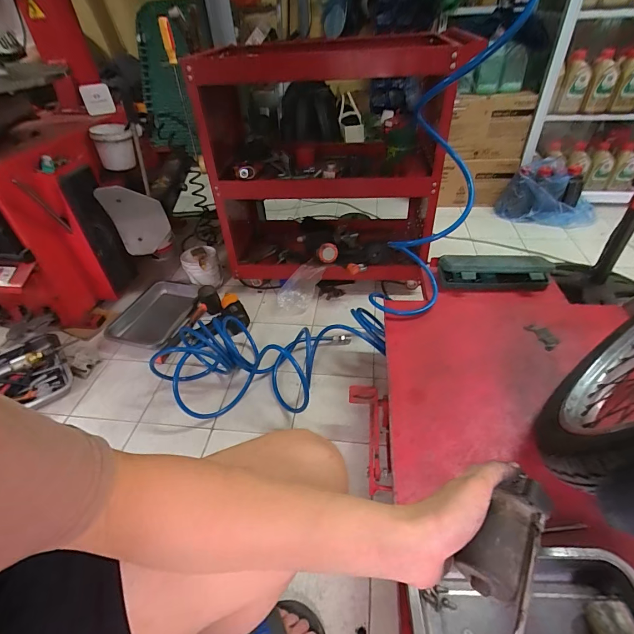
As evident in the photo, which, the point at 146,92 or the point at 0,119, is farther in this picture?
the point at 146,92

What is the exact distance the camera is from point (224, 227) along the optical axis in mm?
1194

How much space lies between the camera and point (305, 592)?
65.5 cm

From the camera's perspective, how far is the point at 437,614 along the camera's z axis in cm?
48.0

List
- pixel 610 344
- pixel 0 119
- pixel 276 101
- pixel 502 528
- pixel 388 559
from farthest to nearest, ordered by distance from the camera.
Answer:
1. pixel 276 101
2. pixel 0 119
3. pixel 610 344
4. pixel 502 528
5. pixel 388 559

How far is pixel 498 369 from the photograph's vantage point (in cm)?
79.6

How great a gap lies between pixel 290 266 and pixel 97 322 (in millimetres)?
685

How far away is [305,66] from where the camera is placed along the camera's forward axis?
87.6cm

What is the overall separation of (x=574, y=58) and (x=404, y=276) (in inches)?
43.24

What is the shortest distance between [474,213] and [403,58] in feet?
3.181

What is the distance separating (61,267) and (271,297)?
64.8cm

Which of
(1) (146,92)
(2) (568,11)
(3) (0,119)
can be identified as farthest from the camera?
(1) (146,92)

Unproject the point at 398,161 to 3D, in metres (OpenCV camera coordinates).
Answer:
(0.287, -0.550, 1.282)

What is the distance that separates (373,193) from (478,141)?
0.918m

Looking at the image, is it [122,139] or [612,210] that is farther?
[612,210]

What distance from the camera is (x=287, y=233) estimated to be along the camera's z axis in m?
1.498

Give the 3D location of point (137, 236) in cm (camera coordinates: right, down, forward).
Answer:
(-57.7, -25.8, 116.6)

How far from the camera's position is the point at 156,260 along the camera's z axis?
1505mm

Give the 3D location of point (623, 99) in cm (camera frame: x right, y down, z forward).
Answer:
(122.1, -86.5, 144.6)

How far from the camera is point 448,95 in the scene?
0.950 m

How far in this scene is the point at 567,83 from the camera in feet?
4.776

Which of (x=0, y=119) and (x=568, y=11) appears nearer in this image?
(x=0, y=119)

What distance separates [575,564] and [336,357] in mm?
706
